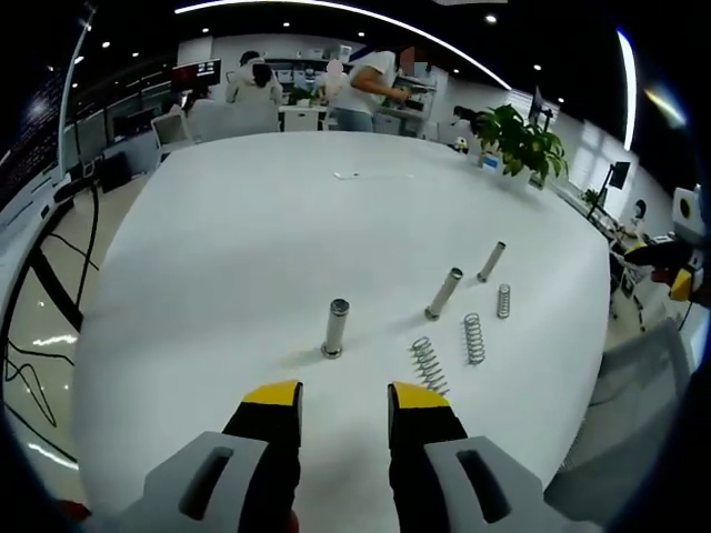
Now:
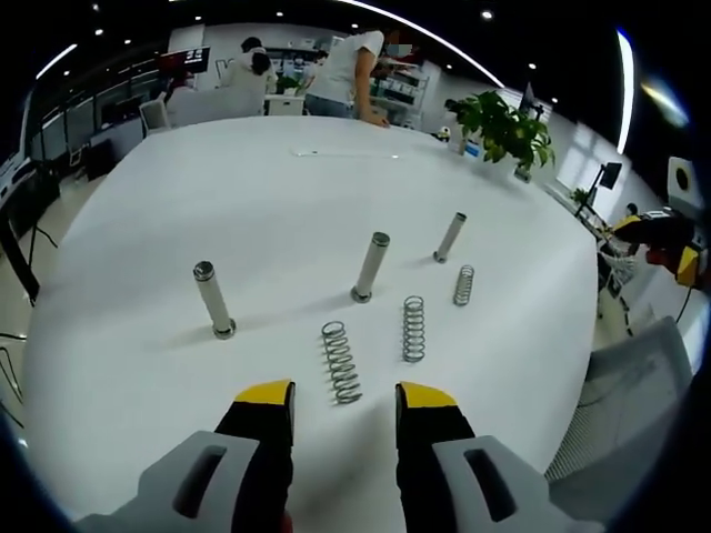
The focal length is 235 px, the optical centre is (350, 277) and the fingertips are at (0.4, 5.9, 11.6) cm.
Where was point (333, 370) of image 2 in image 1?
[427, 374]
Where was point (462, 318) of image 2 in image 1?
[504, 329]
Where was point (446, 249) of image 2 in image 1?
[488, 271]
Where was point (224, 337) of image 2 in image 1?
[333, 357]
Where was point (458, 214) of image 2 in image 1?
[499, 244]
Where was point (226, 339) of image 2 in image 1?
[334, 359]
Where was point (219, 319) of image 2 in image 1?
[333, 341]
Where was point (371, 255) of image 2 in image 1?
[447, 285]
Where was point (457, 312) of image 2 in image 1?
[501, 324]
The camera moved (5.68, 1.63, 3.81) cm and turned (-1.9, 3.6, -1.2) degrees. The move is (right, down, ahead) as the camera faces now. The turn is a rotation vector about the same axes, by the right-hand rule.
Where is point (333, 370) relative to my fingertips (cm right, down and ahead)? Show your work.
Same point in image 1: (427, 374)
Lens distortion: too large to triangulate
Depth by eye ~ 14.0 cm
Right of the camera ~ -1.0 cm
Down from the camera ~ 5.9 cm
Offset = (right, down, depth) - fingertips = (-1.0, 5.9, 14.0) - (0.4, 5.9, 11.6) = (-1.4, 0.0, 2.4) cm
If I closed now, would that point be between the fingertips? no
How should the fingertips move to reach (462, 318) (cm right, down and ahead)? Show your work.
Same point in image 1: (504, 329)
Lens distortion: too large to triangulate
Depth by eye ~ 19.1 cm
Right of the camera ~ 10.0 cm
Down from the camera ~ 3.7 cm
Offset = (right, down, depth) - fingertips = (10.0, 3.7, 19.1) - (0.4, 5.9, 11.6) = (9.6, -2.2, 7.5) cm
If I closed now, would that point be between the fingertips? no
